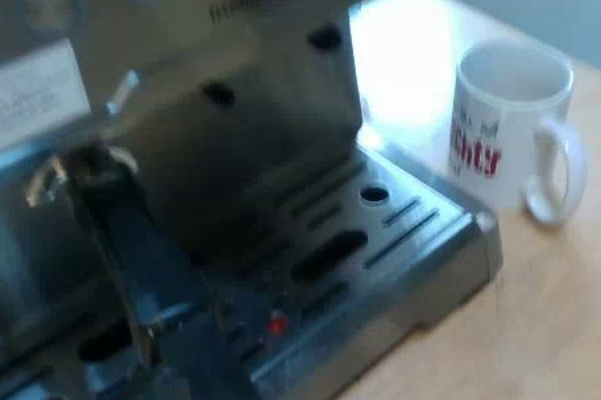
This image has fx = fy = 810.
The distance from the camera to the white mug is 59.2 centimetres.
